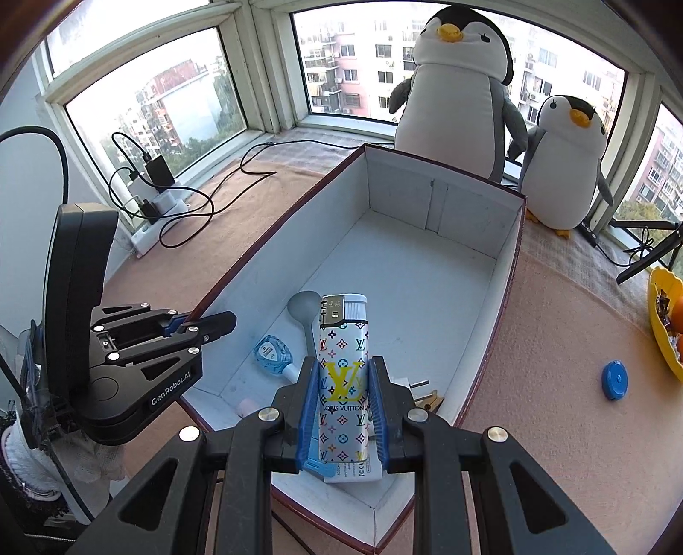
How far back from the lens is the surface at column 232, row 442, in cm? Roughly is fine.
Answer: Roughly 6 centimetres
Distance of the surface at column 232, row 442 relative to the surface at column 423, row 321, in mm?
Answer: Roughly 225 millimetres
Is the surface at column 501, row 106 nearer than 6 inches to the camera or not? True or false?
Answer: False
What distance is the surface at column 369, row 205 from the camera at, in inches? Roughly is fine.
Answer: Roughly 13 inches
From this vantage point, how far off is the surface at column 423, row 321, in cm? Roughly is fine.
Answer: Roughly 26 centimetres
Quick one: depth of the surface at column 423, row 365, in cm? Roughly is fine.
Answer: Roughly 23 centimetres
